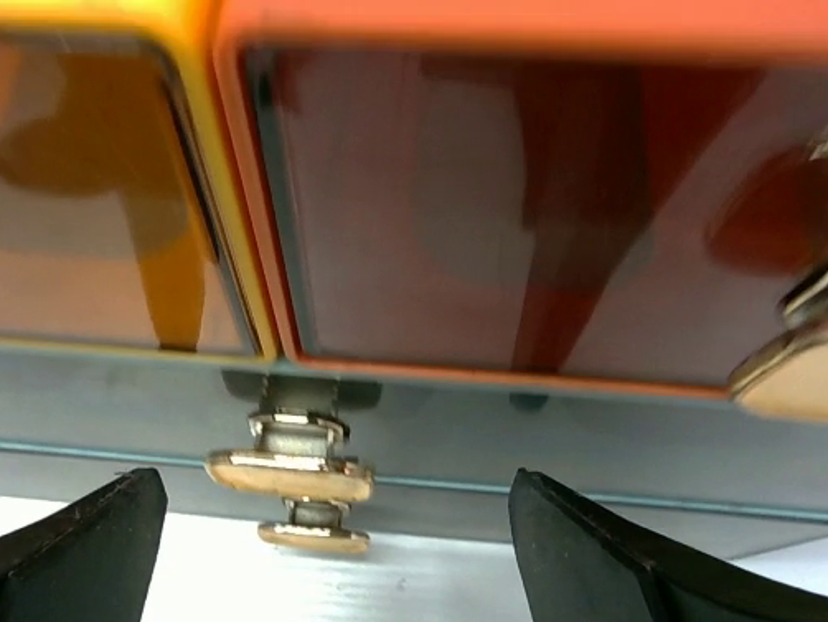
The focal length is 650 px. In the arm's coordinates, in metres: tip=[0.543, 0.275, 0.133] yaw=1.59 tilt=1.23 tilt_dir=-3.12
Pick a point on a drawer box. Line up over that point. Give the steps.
Drawer box: at (470, 215)
Where the gripper would land: (332, 484)
Error right in the picture: about 0.019 m
Error up in the picture: about 0.012 m
Picture right, in the arm's axes = (cos(yaw), sin(yaw)) = (cos(1.59), sin(1.59)) = (-0.019, 1.000)
Picture up, in the arm's axes = (-sin(yaw), cos(yaw)) = (-1.000, -0.019)
Move = error right * picture right + error up * picture up = 0.019 * (-0.019, 1.000) + 0.012 * (-1.000, -0.019) = (-0.012, 0.019) m
Target = tip + move = (0.543, 0.275) + (-0.012, 0.019) = (0.531, 0.294) m
Length of the move = sqrt((-0.012)^2 + 0.019^2) = 0.022 m
Lined up to begin with (within 0.02 m)? 0.022 >= 0.02, so no
